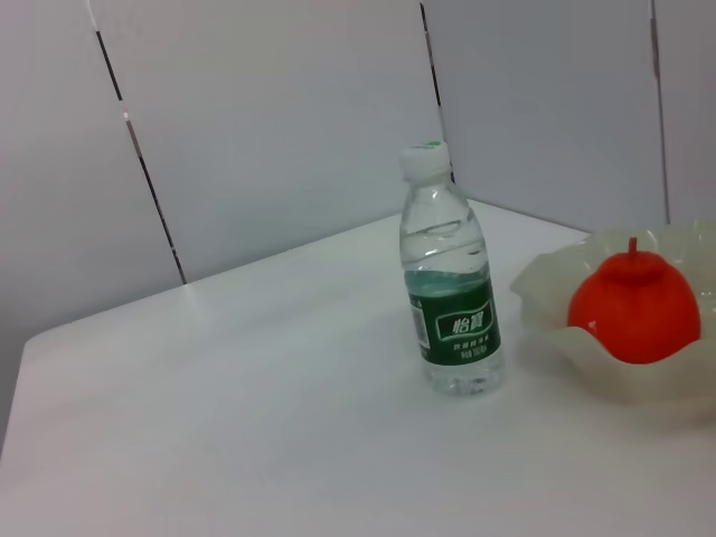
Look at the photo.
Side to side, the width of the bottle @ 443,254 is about 5.8 centimeters.
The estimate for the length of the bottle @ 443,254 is 18.2 centimeters.
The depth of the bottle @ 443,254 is 45.6 centimeters.
